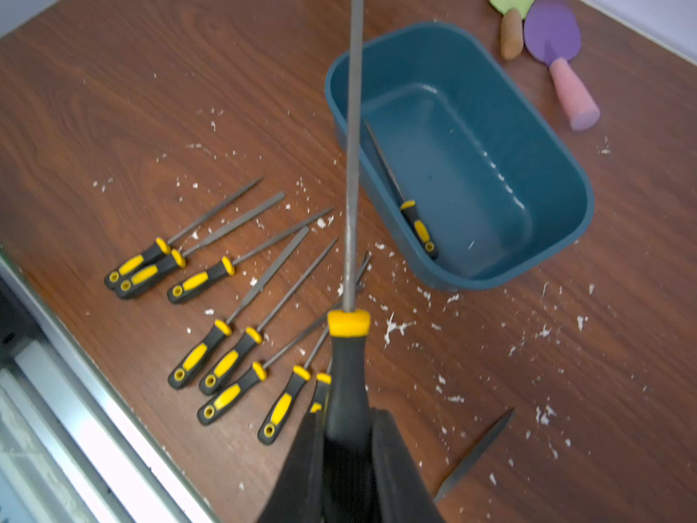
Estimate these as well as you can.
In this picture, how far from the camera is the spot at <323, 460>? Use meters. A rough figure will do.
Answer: 0.08 metres.
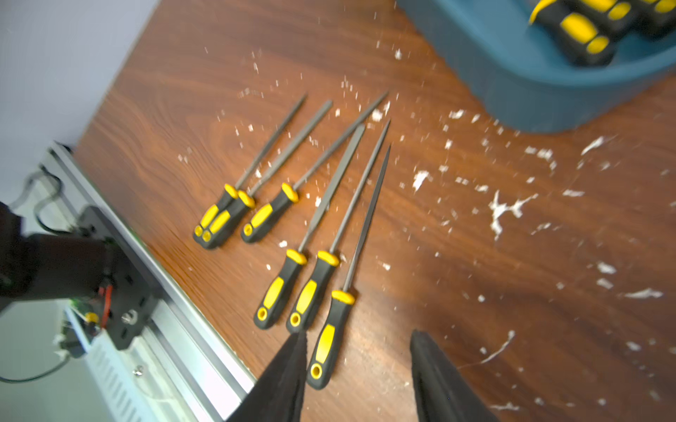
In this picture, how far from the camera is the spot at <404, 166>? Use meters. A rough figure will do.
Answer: 0.19 metres.
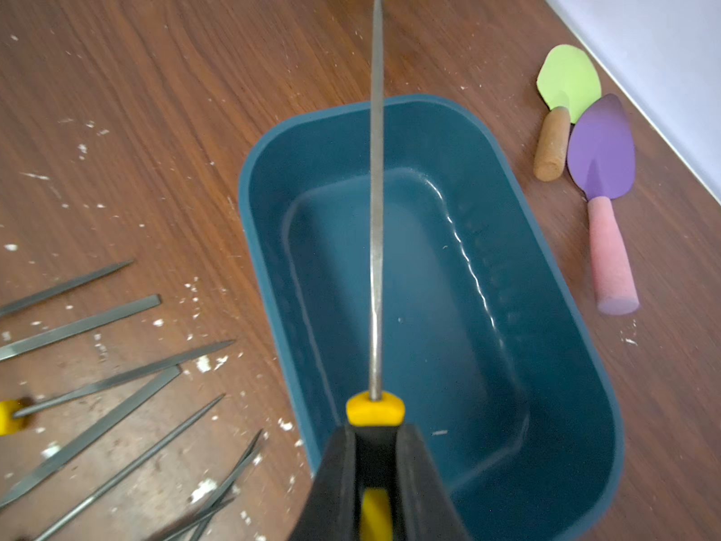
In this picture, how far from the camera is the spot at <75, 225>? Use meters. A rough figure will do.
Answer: 0.21 metres.
